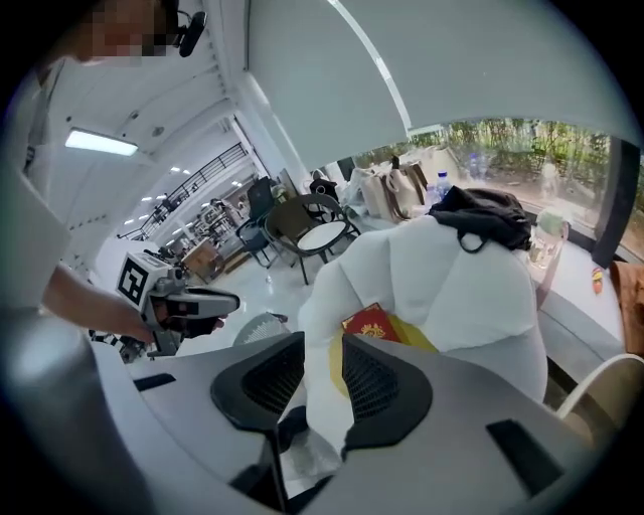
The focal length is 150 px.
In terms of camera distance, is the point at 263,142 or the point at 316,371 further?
the point at 263,142

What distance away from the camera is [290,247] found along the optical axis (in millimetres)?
866

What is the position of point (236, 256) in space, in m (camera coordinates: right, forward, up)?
(-1.649, 2.675, 0.070)

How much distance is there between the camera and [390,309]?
563mm

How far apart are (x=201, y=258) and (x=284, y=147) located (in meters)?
2.485

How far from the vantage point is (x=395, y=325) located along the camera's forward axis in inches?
20.45

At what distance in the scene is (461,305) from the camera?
0.287 meters

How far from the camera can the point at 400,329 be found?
1.642 ft

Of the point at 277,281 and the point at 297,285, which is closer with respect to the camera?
the point at 297,285

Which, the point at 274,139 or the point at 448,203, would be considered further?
the point at 274,139

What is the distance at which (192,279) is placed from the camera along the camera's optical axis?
2.661m

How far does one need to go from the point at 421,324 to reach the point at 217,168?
7880mm

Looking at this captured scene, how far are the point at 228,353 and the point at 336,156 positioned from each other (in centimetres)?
140.0

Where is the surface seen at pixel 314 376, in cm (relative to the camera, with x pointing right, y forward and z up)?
(-3.7, 53.8, -47.9)

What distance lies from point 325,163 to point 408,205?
1069 millimetres

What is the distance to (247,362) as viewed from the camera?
0.063 meters

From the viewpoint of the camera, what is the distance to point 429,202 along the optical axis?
488 millimetres

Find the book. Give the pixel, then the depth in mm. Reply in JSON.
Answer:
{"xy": [369, 323], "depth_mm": 519}
